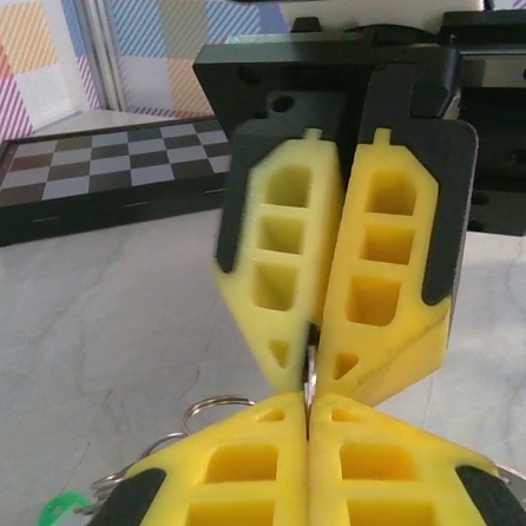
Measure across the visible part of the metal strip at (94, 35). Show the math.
Physical size ≈ 4.9 cm
Opposite edges: (82, 38), (111, 31)
Size in the image = sqrt((111 - 82)^2 + (38 - 31)^2) = 30 px
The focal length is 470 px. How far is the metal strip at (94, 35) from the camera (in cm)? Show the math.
Depth = focal length * physical size / size in the image = 470 * 4.9 / 30 = 76.8 cm
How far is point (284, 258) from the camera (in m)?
0.104
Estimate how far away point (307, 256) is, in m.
0.102
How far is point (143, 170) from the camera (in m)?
0.469
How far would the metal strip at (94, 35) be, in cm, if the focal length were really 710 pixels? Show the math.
Depth = focal length * physical size / size in the image = 710 * 4.9 / 30 = 116.0 cm
